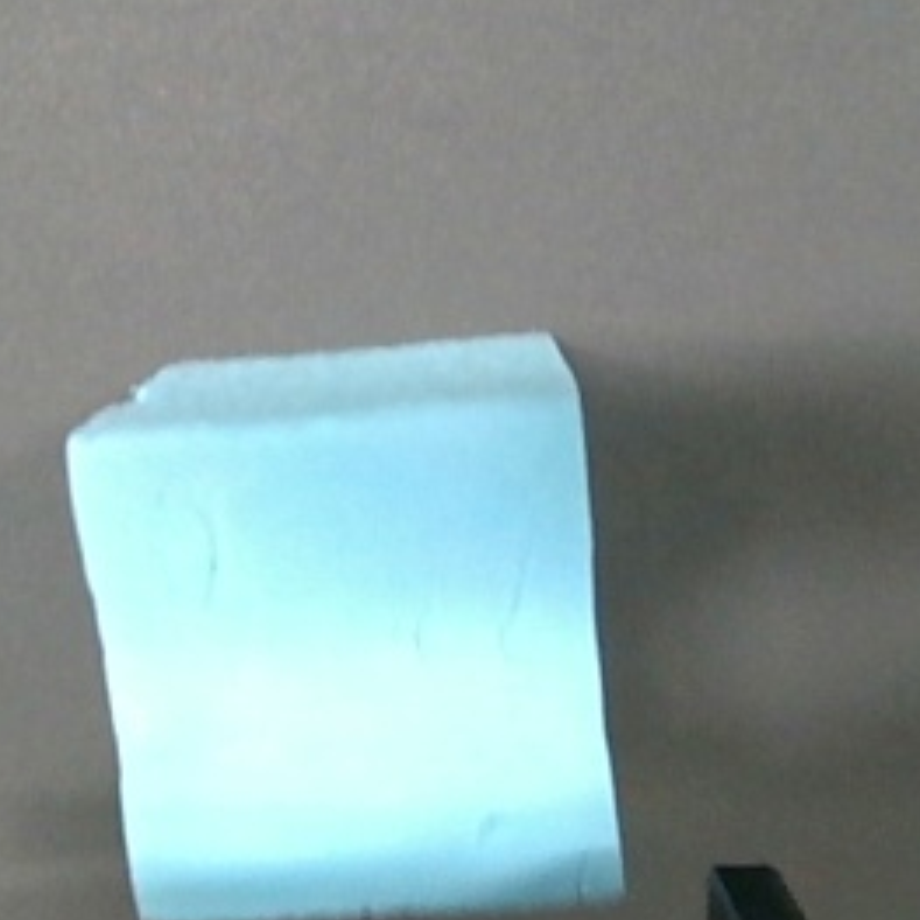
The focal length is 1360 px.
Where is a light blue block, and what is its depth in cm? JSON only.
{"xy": [334, 543], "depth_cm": 15.3}
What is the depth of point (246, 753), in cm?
15.8
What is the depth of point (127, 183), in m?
0.205
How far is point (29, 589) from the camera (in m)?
0.218
